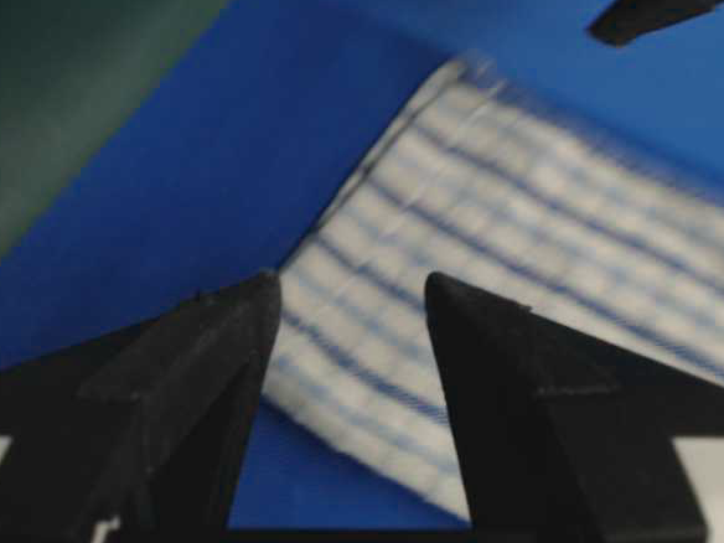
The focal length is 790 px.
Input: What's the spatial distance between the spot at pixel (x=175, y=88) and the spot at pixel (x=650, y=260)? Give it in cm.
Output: Looks like 17.2 centimetres.
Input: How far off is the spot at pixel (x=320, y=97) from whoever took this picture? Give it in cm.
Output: Estimated at 27.8 centimetres.
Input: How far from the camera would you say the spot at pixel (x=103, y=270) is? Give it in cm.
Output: It's roughly 24.9 centimetres from the lens.
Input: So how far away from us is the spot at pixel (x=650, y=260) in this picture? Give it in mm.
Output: It's roughly 251 millimetres from the lens.
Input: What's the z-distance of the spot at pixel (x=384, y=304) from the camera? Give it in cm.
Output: Around 24.4 centimetres.
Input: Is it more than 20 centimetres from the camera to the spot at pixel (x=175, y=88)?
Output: yes
